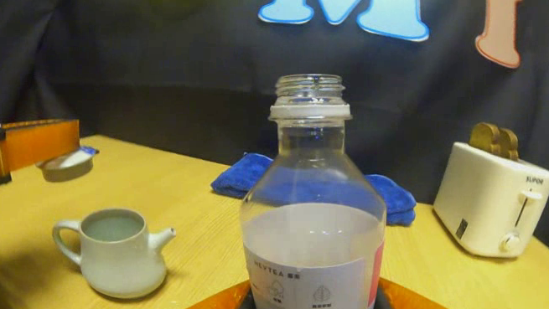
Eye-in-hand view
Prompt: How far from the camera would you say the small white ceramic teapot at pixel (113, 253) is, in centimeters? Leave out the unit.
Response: 15.9

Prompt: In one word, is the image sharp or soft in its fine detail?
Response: Soft

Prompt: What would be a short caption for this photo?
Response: Open bottle above a wooden table

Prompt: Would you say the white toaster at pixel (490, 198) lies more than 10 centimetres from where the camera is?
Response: Yes

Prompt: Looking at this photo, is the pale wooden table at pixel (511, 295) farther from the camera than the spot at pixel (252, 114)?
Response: No

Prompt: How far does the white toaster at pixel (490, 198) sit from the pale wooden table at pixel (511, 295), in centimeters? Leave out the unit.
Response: 14.9

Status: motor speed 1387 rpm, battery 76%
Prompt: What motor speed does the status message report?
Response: The motor speed is 1387 rpm.

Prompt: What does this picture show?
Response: A clear, uncapped bottle is in front of the camera, with a small pale teapot, a blue cloth and a white toaster on a wooden table behind it.

